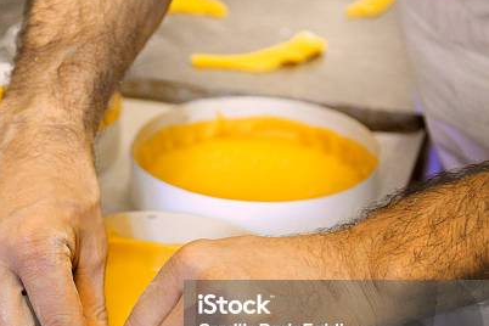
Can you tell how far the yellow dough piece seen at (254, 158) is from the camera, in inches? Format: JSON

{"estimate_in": 48.6}

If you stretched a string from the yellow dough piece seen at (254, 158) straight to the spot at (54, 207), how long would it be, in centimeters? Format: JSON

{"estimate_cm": 27.5}

